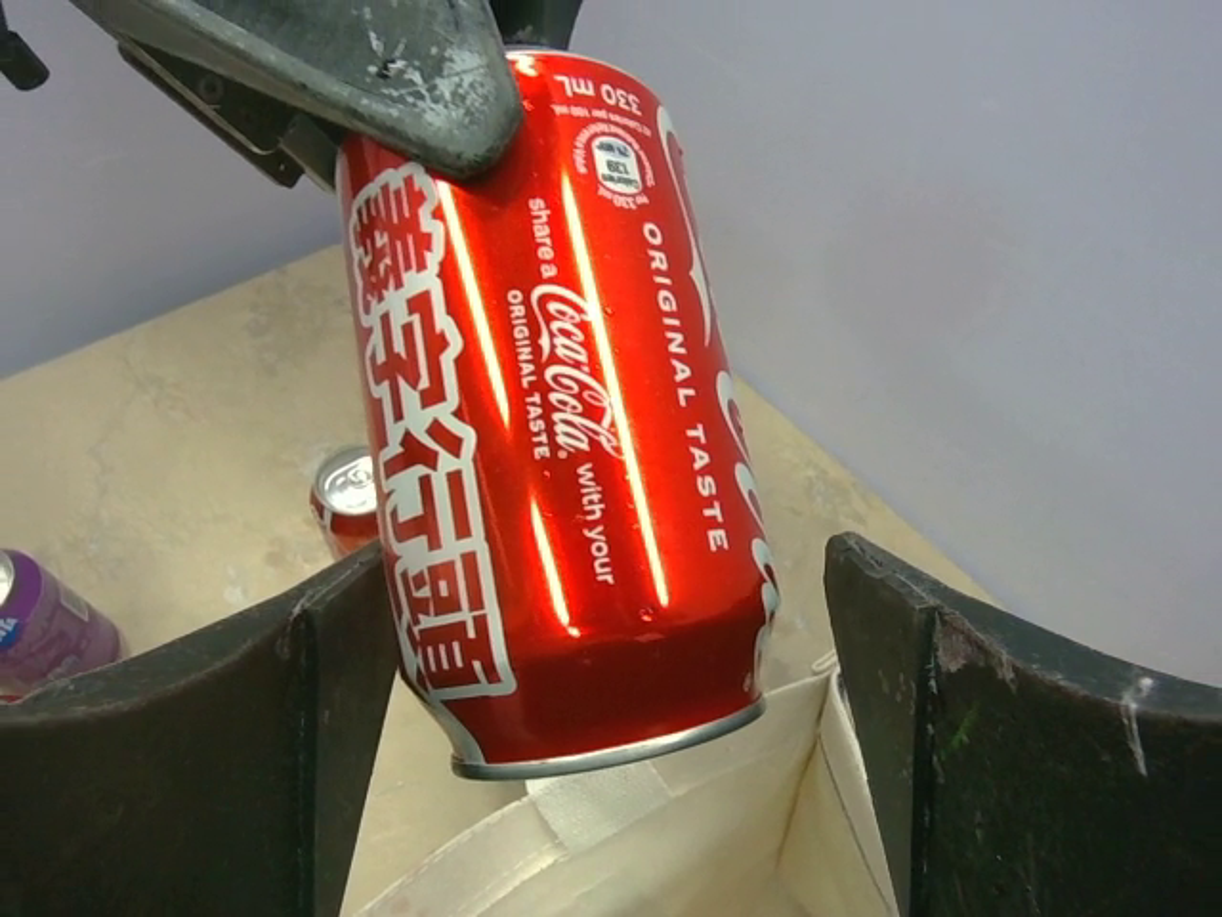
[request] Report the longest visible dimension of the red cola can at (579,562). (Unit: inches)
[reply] 3.5 inches
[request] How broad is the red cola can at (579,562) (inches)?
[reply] 2.3 inches
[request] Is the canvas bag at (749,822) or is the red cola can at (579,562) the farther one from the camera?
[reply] the canvas bag
